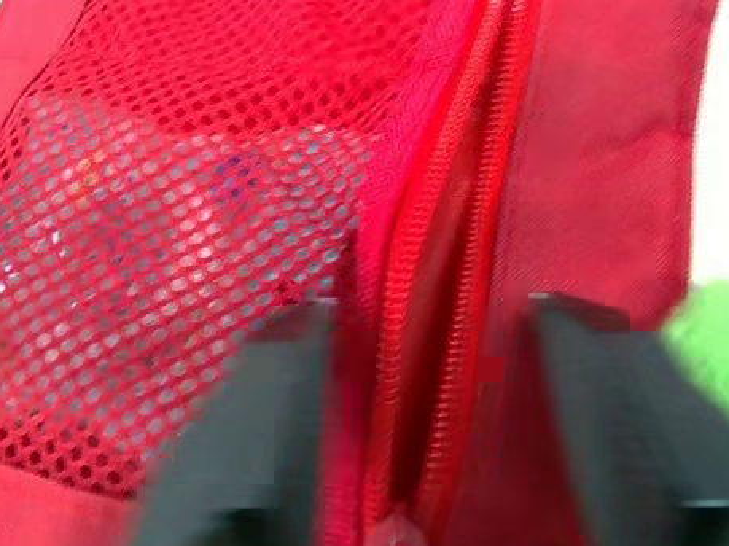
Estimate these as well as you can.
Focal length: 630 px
<question>How far does the surface at <405, 185> lie from the point of view of this shot?
[a] 9.7 cm [b] 21.2 cm</question>
<answer>a</answer>
<question>Which of the surface at <253, 180> and the surface at <344, 530> is at the greater distance from the camera?
[a] the surface at <344, 530> [b] the surface at <253, 180></question>
<answer>b</answer>
<question>How far is the surface at <271, 80> from where the picture was taken?
[a] 12.2 cm [b] 6.9 cm</question>
<answer>a</answer>
<question>How much distance lies between the surface at <463, 115> and the zip at pixel <416, 400>, point to point?
[a] 3.0 cm [b] 2.0 cm [c] 4.6 cm [d] 7.0 cm</question>
<answer>c</answer>
<question>The zip at pixel <416, 400> — depth?
[a] 18.2 cm [b] 9.4 cm [c] 4.8 cm</question>
<answer>b</answer>
<question>Distance of the surface at <463, 115> from the lens?
[a] 15.9 cm [b] 10.1 cm</question>
<answer>b</answer>
<question>Check whether the distance from the camera to the surface at <385, 486> exceeds 5.2 cm.
[a] No [b] Yes</question>
<answer>b</answer>
<question>Depth to the surface at <503, 436>, please.
[a] 9.2 cm [b] 18.5 cm</question>
<answer>a</answer>
